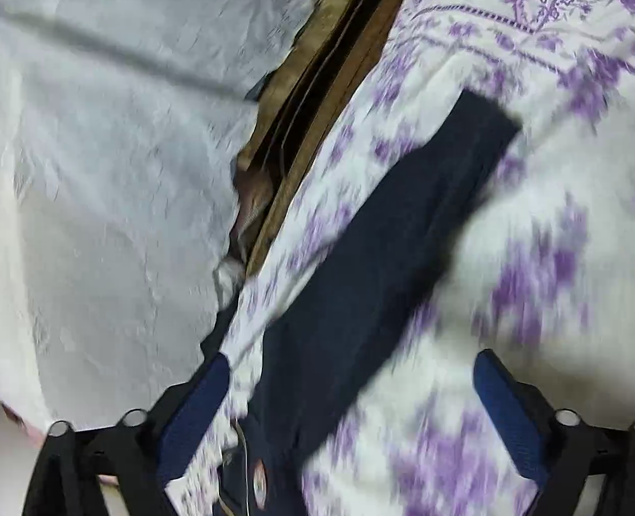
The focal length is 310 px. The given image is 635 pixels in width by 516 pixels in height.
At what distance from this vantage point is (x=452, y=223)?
5.58 inches

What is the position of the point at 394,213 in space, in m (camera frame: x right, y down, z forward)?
(0.045, -0.027, 0.181)

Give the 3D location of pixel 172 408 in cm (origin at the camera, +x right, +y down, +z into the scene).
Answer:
(-4.4, 4.3, 7.7)

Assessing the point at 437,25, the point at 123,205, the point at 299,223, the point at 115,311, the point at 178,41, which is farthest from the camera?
the point at 115,311

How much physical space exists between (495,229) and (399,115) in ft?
0.377

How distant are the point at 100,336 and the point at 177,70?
2.093 ft

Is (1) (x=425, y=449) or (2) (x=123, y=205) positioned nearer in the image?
(1) (x=425, y=449)

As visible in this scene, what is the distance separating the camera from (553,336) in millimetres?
82

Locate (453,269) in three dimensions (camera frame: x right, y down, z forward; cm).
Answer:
(6.4, 0.5, 13.6)

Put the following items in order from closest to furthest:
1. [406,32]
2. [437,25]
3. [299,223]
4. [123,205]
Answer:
[437,25] → [406,32] → [299,223] → [123,205]

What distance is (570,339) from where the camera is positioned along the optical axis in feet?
0.246

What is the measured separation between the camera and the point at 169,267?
56.8cm

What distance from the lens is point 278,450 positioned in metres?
0.224

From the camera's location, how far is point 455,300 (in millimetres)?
130

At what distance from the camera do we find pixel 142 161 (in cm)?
44.1

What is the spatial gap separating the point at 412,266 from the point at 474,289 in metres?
0.040

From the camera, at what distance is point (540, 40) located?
9.8 centimetres

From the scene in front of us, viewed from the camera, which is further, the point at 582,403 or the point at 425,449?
the point at 425,449

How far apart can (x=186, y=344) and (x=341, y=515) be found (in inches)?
24.86

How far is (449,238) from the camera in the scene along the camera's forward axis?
143 mm

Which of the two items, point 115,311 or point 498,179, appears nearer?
point 498,179

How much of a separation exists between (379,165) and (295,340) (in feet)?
0.493

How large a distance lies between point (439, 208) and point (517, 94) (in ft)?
0.243
